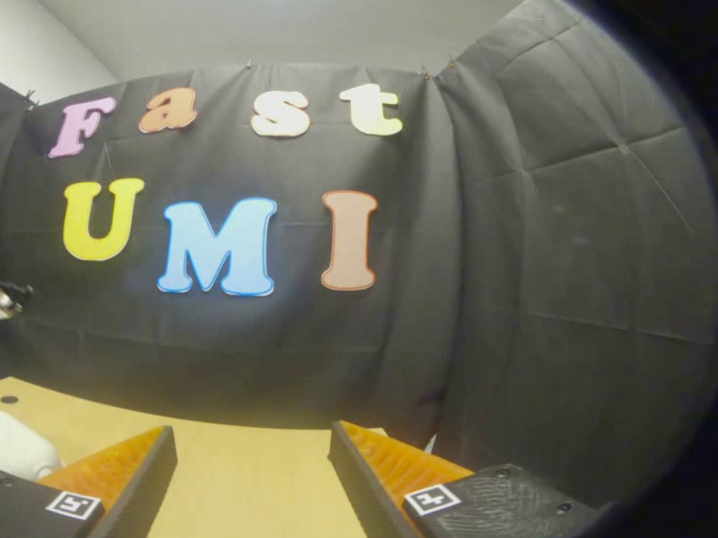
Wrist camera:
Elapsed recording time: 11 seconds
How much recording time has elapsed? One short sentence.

The elapsed recording time is 11 seconds.

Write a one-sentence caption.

A gripper faces a dark cloth backdrop decorated with colorful letters.

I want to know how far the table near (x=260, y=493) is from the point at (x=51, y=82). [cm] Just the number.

264.8

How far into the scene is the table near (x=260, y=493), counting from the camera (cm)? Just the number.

39.3

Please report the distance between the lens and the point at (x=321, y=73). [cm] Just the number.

93.8

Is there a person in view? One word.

No

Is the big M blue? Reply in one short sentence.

Yes, the big M is blue.

